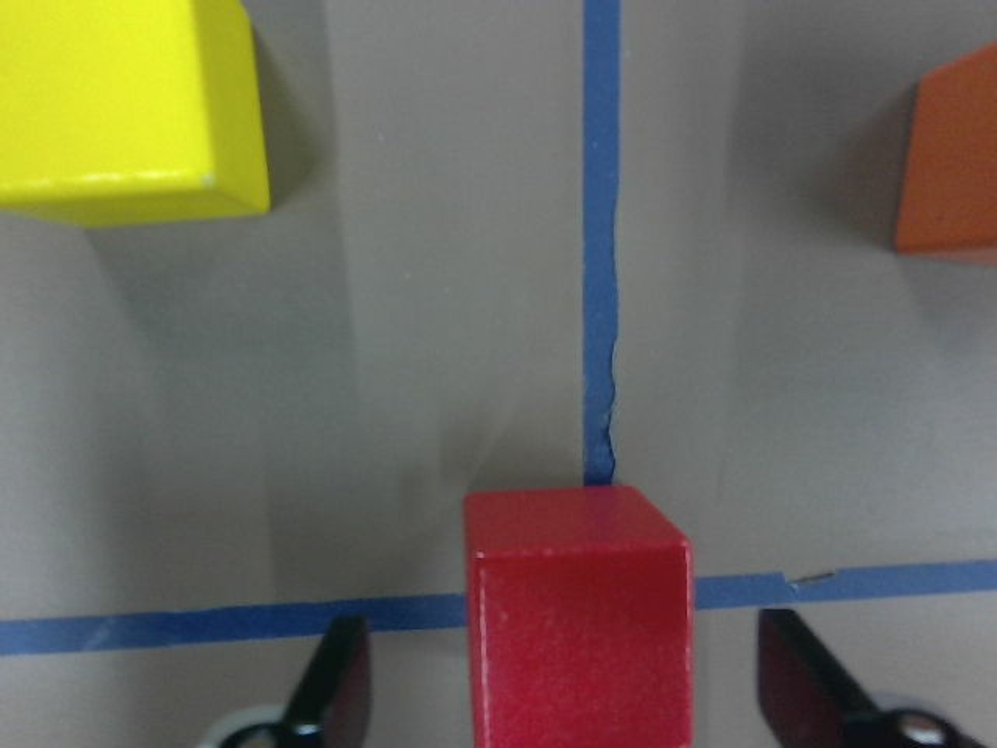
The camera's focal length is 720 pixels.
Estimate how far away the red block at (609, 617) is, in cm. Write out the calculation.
Physical size ≈ 5.0 cm
Edges: (468, 617), (692, 617)
Apparent size = 692 - 468 = 224 px
Depth = focal length * physical size / apparent size = 720 * 5.0 / 224 = 16.1 cm
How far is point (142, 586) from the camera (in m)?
0.196
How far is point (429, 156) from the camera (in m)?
0.188
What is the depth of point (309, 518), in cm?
19.8
